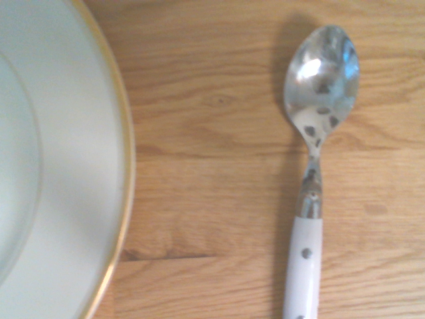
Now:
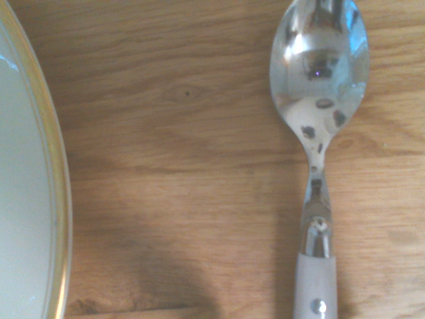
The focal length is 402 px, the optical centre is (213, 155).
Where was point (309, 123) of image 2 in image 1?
[311, 125]
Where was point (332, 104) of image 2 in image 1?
[329, 111]
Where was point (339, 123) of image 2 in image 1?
[333, 125]
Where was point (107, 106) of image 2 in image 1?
[157, 106]
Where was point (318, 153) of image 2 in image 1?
[316, 146]
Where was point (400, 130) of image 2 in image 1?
[377, 130]
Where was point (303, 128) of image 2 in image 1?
[306, 128]
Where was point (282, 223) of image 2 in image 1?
[287, 198]
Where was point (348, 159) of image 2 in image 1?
[337, 151]
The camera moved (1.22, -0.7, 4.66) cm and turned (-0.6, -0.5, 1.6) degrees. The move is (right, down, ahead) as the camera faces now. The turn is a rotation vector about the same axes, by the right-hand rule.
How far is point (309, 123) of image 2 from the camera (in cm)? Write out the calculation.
Match in image 1: (311, 125)
Lens distortion: small
Corrected for the turn = (311, 125) rotated by (0.6, 0.5, -1.6) degrees = (314, 118)
Parallax in x = 314 − 309 = 5 px, too small to triangulate
Depth ≈ 13.4 cm
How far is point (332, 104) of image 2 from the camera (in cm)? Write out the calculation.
Match in image 1: (329, 111)
Lens distortion: small
Corrected for the turn = (329, 111) rotated by (0.6, 0.5, -1.6) degrees = (332, 103)
Parallax in y = 103 − 104 = -1 px, too small to triangulate
Depth ≈ 13.1 cm
